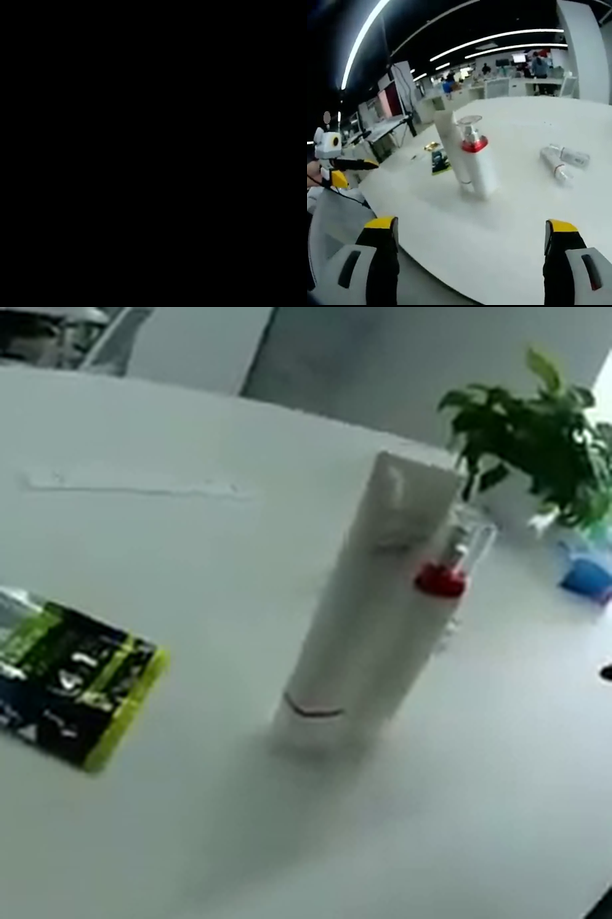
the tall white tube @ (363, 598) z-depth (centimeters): 28.6
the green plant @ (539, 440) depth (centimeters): 95.9
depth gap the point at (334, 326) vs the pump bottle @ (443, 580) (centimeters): 295.8
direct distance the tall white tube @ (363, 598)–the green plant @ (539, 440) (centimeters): 84.7
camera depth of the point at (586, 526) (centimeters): 105.3
